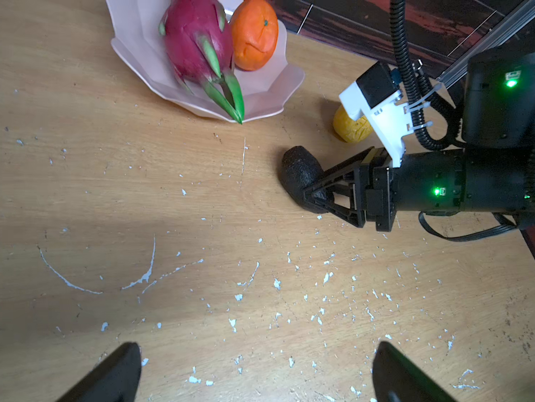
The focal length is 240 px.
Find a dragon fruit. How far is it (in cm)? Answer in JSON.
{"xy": [194, 26], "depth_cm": 26.0}
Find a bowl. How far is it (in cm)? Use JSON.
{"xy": [270, 84], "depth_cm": 35.0}
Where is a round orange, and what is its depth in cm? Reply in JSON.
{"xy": [253, 23], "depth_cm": 29.4}
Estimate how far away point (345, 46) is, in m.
0.566
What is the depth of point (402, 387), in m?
0.075
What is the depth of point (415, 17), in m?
0.529
